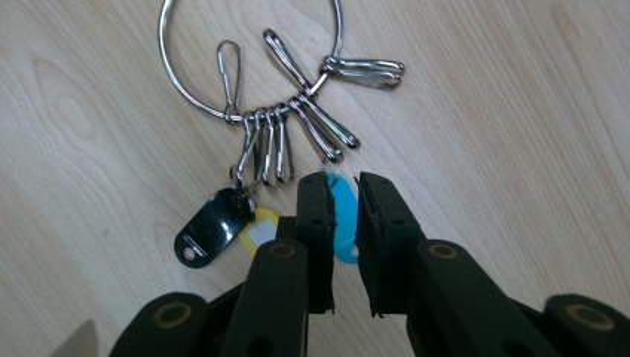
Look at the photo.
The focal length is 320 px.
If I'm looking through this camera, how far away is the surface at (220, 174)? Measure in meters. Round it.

The depth is 0.16 meters.

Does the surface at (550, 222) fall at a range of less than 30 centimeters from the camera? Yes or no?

yes

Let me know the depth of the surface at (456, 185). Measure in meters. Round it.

Depth: 0.16 meters.

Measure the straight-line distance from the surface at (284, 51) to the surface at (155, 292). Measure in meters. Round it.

It's about 0.14 meters.

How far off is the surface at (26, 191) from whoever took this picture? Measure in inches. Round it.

About 6 inches from the camera.

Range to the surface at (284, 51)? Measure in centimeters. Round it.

Close to 15 centimeters.

